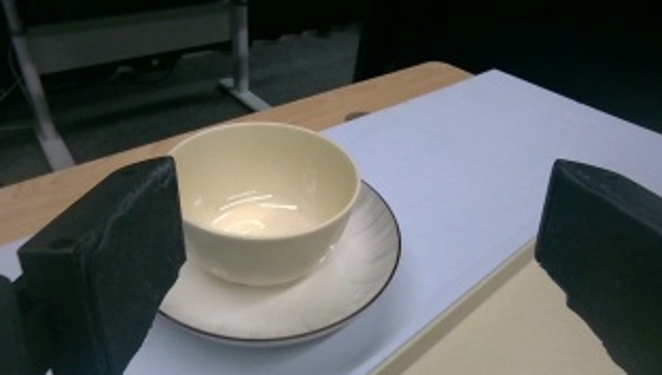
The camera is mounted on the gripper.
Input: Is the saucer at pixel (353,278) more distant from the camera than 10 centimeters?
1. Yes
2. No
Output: 1.
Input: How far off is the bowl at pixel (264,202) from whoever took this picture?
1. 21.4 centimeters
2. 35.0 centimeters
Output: 2.
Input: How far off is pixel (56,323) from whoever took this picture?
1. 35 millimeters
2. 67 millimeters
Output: 2.
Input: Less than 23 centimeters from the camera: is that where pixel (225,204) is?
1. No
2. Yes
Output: 1.
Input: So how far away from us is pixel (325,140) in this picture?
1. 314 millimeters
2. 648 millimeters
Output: 1.
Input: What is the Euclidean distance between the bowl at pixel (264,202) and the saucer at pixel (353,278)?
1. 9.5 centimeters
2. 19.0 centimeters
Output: 1.
